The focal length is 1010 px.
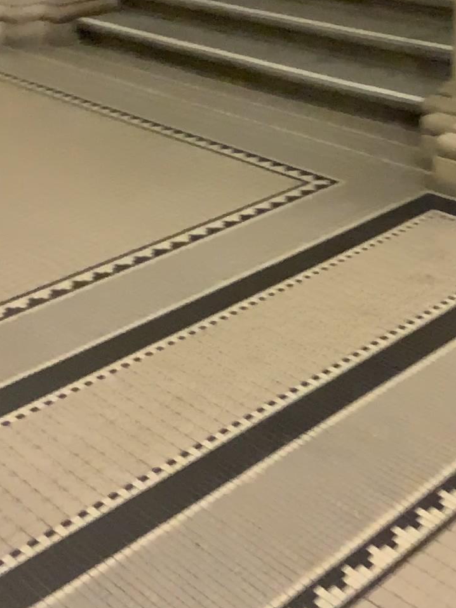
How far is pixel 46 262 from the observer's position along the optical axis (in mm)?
3374

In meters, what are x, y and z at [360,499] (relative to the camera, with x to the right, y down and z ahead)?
(0.29, 0.42, 2.23)

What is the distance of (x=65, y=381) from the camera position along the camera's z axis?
2728 mm

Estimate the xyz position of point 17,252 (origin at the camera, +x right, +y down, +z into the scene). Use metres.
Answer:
(-0.70, -0.18, 3.46)

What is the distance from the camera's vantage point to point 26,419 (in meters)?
2.59

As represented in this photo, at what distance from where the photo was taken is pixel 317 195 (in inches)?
150

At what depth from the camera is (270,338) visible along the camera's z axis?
2.88m

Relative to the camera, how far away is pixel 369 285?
3.12 metres

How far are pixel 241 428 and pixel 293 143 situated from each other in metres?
2.12

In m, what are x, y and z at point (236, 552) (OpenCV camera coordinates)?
(0.02, 0.50, 2.10)

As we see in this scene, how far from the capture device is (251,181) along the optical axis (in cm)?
396

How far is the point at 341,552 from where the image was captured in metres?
2.09

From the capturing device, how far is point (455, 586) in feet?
6.55
